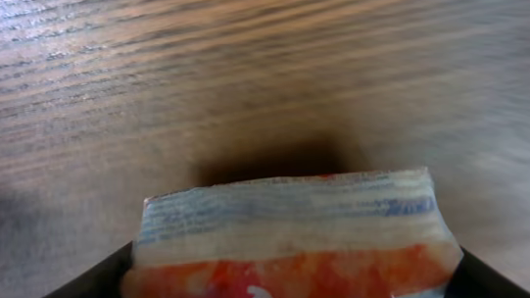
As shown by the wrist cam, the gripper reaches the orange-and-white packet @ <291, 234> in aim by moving up.
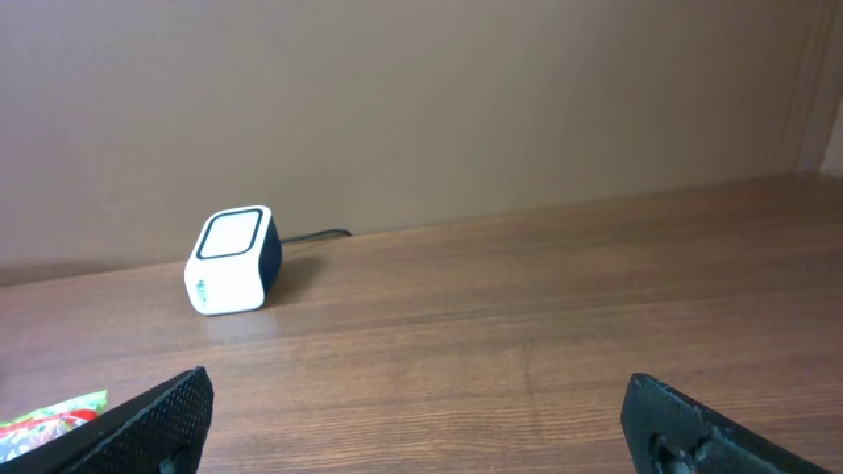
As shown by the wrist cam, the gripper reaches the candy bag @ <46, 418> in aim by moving down.
